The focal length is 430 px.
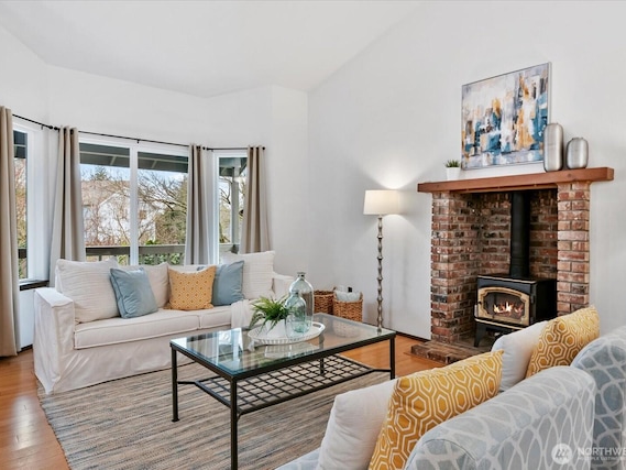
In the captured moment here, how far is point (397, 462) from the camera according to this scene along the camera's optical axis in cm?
103

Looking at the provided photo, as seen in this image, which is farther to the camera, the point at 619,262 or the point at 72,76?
the point at 72,76

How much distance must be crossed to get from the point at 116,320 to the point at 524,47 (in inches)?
161

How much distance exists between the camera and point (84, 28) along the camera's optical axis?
387cm

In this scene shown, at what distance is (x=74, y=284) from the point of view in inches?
130

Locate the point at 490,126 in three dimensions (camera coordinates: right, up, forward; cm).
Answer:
(161, 99, 395)

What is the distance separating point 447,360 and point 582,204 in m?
1.65

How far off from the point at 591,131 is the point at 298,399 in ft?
9.77

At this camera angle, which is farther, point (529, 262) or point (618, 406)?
point (529, 262)

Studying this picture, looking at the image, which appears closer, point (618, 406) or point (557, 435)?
point (557, 435)

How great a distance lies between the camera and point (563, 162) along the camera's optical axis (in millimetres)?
3464

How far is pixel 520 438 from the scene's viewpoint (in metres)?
0.94

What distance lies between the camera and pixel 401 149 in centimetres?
466

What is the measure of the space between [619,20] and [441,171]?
1.74 m

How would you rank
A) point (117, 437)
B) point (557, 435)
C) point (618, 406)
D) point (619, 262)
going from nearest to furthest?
point (557, 435) → point (618, 406) → point (117, 437) → point (619, 262)

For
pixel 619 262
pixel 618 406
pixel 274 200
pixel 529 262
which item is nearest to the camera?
pixel 618 406

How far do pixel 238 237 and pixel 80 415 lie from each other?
3.21 metres

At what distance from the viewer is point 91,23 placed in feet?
12.6

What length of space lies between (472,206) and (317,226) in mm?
1988

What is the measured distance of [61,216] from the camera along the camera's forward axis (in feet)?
14.0

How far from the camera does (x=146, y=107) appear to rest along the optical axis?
16.8ft

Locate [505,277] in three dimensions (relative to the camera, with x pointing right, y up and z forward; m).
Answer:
(1.71, -0.38, 3.86)

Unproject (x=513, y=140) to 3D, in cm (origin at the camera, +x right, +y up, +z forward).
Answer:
(175, 83, 381)
